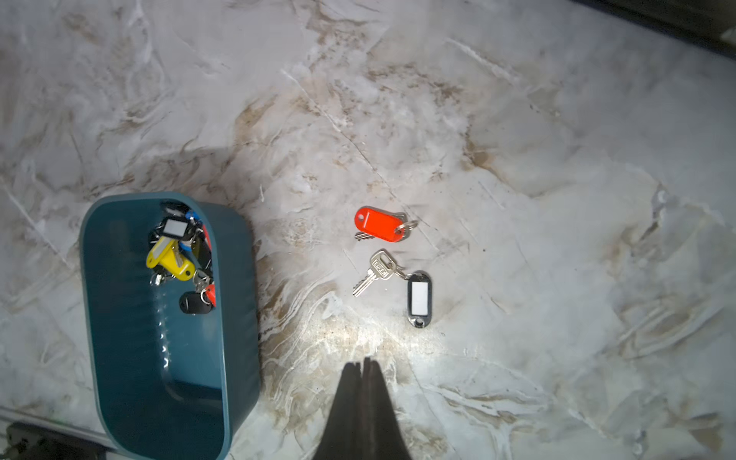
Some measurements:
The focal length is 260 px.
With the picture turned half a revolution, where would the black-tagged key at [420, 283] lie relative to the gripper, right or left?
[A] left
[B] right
A
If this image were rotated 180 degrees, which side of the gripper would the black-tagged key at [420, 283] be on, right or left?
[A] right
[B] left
B
